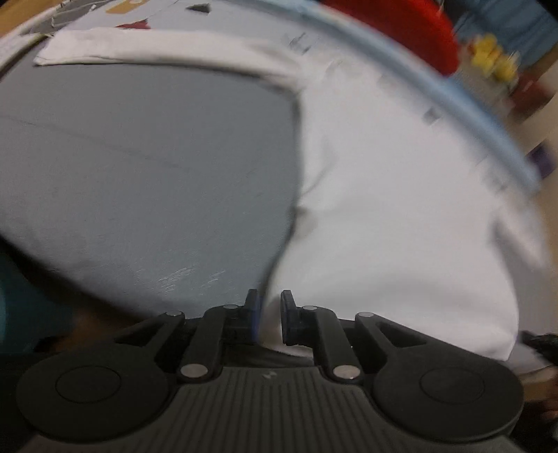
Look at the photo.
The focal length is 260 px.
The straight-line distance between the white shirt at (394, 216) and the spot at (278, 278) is 18.5 cm.
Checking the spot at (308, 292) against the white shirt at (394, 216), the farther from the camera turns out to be the white shirt at (394, 216).
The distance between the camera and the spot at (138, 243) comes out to 20.8 cm.
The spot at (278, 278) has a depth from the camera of 23.4 cm.
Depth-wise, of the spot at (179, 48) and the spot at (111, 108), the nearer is the spot at (111, 108).
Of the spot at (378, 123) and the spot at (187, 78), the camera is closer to the spot at (187, 78).
